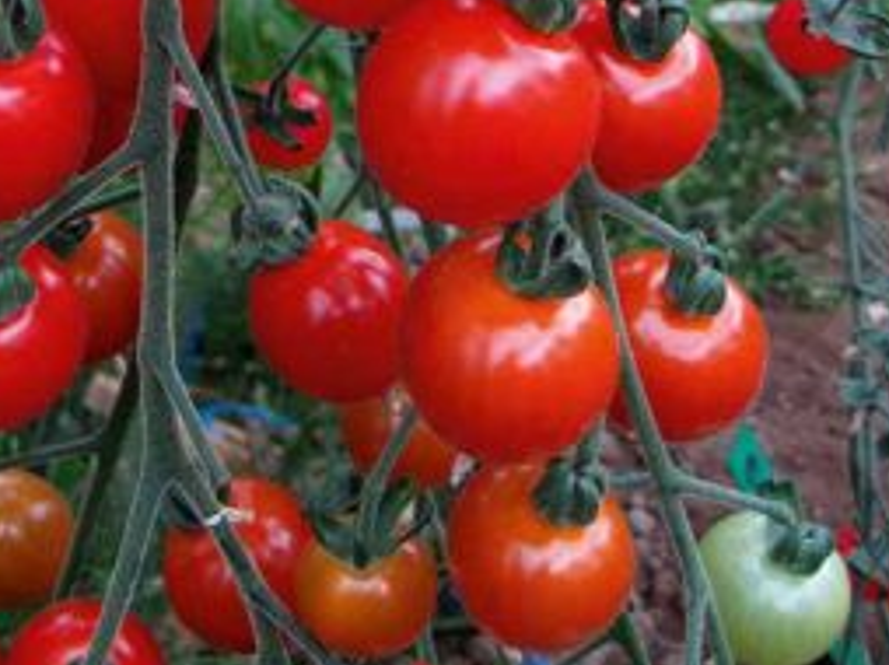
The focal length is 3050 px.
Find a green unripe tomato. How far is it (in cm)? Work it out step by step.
Position in the image: (771, 596)
Endpoints: (715, 523), (820, 656)
Size in the image = √((820 − 715)² + (656 − 523)²) = 169 px
Physical size ≈ 2.5 cm
Depth = focal length × physical size ÷ size in the image = 3050 × 2.5 ÷ 169 = 45.1 cm
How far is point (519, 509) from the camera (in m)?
0.390
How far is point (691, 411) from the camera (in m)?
0.400
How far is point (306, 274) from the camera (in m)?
0.419
